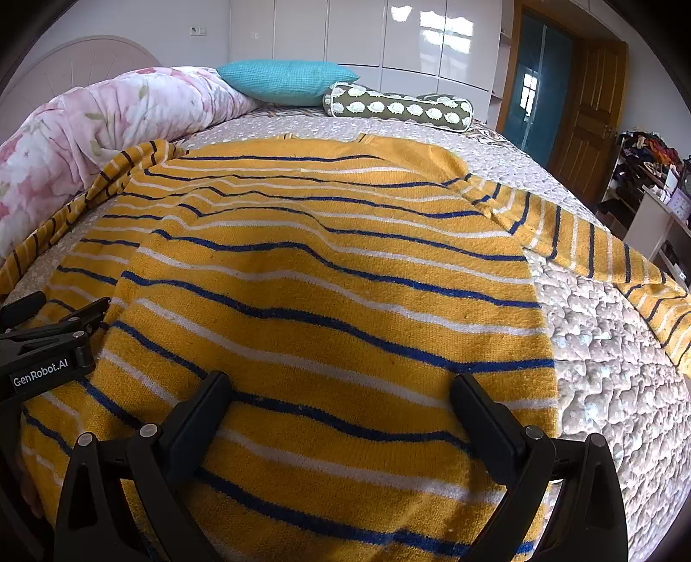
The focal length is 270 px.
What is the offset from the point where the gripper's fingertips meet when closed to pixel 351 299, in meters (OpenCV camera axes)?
(0.005, -0.035, 0.014)

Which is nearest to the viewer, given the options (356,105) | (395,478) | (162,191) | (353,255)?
(395,478)

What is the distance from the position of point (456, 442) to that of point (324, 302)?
0.312ft

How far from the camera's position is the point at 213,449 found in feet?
0.30

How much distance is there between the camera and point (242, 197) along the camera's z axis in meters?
0.24

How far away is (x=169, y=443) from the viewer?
6.0cm

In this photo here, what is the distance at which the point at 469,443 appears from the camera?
0.304 ft

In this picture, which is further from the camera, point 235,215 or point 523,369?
point 235,215

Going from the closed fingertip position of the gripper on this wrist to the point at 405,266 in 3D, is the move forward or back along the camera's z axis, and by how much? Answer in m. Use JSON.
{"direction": "forward", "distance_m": 0.034}

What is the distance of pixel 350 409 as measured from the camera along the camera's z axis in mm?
105

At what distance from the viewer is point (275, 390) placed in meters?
0.11

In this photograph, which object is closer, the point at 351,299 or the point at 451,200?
the point at 351,299

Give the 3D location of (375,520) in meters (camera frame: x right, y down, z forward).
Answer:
(0.013, 0.083, 0.073)

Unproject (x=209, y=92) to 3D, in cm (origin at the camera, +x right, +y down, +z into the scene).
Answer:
(-37.6, -58.8, 52.6)

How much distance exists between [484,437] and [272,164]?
343 millimetres

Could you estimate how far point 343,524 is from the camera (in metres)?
0.07

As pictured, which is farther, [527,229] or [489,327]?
[527,229]

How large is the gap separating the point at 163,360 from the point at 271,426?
0.226 ft

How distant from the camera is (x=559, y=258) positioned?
0.633ft

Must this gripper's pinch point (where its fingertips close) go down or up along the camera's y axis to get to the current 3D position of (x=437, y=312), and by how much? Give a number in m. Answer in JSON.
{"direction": "up", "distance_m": 0.028}

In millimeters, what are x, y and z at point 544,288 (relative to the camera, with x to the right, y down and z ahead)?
(171, -7, 175)

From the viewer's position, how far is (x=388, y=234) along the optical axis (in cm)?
18.7

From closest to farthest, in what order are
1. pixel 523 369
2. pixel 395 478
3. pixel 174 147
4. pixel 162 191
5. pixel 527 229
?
pixel 395 478, pixel 523 369, pixel 527 229, pixel 162 191, pixel 174 147

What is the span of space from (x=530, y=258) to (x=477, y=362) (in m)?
0.15

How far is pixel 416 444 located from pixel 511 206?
267 millimetres

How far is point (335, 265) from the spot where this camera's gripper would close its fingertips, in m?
0.07

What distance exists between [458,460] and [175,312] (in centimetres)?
16.4
